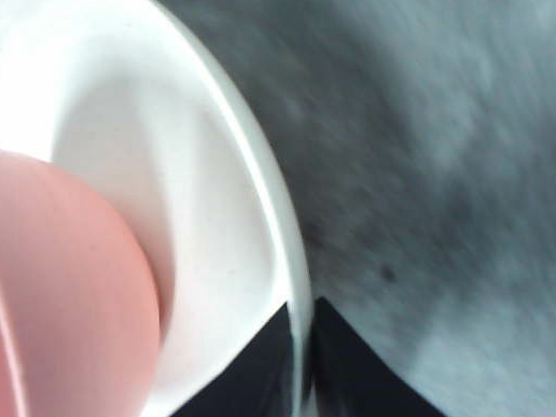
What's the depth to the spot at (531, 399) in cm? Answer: 11.8cm.
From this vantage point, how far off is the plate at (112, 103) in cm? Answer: It's roughly 17.3cm from the lens.
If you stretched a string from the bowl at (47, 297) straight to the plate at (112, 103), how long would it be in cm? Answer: Close to 7.5cm.
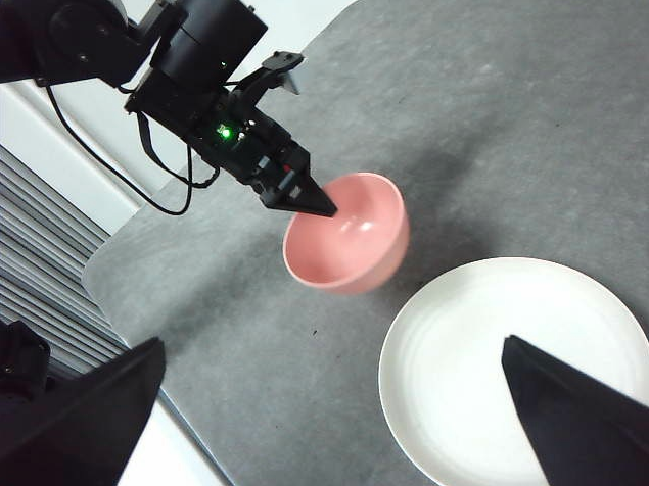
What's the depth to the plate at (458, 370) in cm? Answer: 38.6cm.
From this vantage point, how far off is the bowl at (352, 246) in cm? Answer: It's roughly 46.0cm from the lens.
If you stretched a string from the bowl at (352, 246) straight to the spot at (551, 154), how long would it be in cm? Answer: Close to 23.6cm.
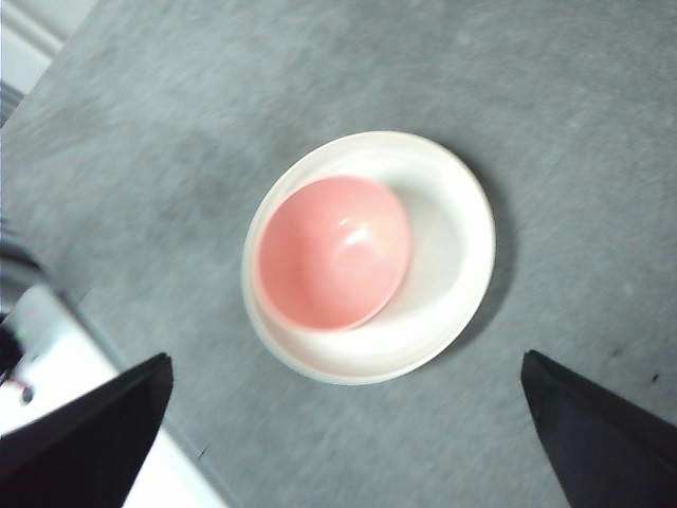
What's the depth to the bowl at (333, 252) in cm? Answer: 38.6cm.
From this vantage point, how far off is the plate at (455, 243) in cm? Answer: It's roughly 35.2cm from the lens.
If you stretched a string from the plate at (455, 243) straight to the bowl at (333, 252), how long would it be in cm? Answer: Close to 9.7cm.
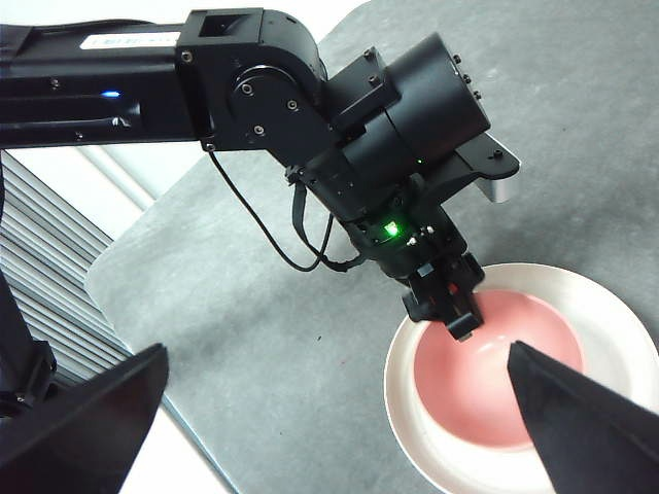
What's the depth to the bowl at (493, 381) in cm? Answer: 37.4cm.
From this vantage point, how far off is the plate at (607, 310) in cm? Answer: It's roughly 36.3cm from the lens.
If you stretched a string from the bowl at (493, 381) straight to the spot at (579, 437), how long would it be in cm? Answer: Close to 30.1cm.
